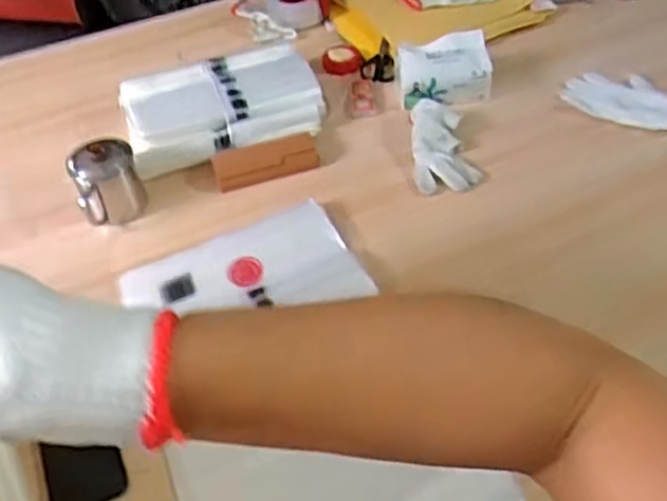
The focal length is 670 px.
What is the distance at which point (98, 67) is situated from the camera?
48.89 inches

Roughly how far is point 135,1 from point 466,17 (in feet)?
5.621

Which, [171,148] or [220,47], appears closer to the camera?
[171,148]

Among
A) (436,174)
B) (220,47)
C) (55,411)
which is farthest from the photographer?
(220,47)

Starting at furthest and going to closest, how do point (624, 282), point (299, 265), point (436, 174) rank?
point (624, 282), point (436, 174), point (299, 265)

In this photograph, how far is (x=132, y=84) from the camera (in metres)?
1.058

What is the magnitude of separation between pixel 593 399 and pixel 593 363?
17mm

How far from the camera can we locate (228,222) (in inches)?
37.83

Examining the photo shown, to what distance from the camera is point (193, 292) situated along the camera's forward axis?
837mm

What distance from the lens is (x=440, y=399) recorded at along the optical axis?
0.876 feet

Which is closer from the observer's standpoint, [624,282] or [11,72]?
[624,282]

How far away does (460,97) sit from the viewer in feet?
3.393

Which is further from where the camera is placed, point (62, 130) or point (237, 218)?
point (62, 130)

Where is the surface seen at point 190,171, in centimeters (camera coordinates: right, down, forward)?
(-21.1, -11.7, 98.4)

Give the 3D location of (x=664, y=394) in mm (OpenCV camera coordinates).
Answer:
(139, 61, 282)

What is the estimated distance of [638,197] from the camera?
0.959 metres

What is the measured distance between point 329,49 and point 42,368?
1.016 m

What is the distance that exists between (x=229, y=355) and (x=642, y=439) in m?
0.170

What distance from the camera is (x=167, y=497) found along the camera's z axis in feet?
2.204

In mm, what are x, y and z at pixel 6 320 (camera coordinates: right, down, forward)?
(-104, 22, 210)

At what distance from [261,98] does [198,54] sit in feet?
0.923

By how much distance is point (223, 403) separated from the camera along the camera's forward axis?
245 millimetres

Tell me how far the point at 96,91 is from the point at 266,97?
0.358 m
